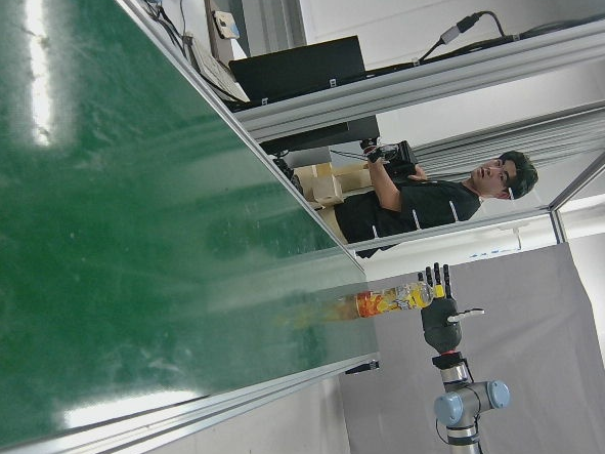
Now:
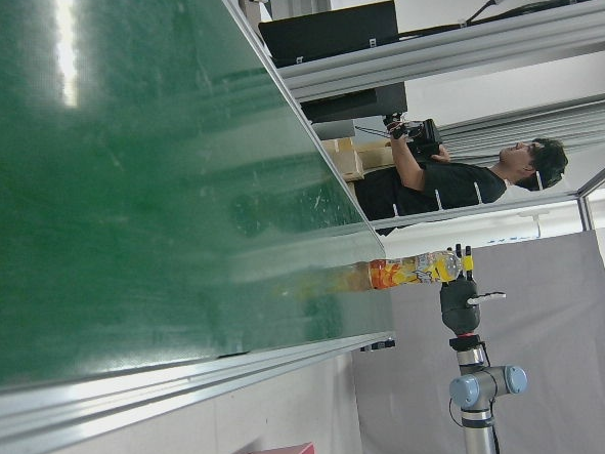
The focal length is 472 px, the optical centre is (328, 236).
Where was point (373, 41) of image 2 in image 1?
[333, 81]
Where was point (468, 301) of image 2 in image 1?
[448, 319]
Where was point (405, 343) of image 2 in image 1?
[391, 363]
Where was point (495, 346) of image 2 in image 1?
[479, 361]
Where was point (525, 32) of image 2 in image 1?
[474, 68]
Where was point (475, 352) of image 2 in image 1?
[458, 368]
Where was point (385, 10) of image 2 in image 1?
[350, 45]
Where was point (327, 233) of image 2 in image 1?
[296, 266]
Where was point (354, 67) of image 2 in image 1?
[317, 106]
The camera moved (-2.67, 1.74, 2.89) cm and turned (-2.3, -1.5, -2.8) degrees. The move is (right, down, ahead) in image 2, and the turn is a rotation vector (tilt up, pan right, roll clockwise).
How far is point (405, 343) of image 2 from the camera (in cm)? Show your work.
Match in image 1: (391, 363)
Lens distortion: small
Without the rotation = (391, 363) rotated by (2.3, 1.5, 2.8) degrees = (397, 347)
Disparity in x = 397 - 405 = -8 px, too small to triangulate
Estimated depth ≈ 171.3 cm
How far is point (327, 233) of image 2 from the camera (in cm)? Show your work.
Match in image 1: (296, 266)
Lens distortion: small
Without the rotation = (296, 266) rotated by (2.3, 1.5, 2.8) degrees = (307, 246)
Disparity in x = 307 - 327 = -20 px
Pixels from centre = 307 - 328 = -21 px
Depth = (focal length · move right - pixels from centre · move ahead) / disparity = (472 · (-2.67) - (-21) · 2.89) / (-20) = (-1260.24 - (-60.69)) / (-20) = -1199.55 / (-20) = 60.0 cm
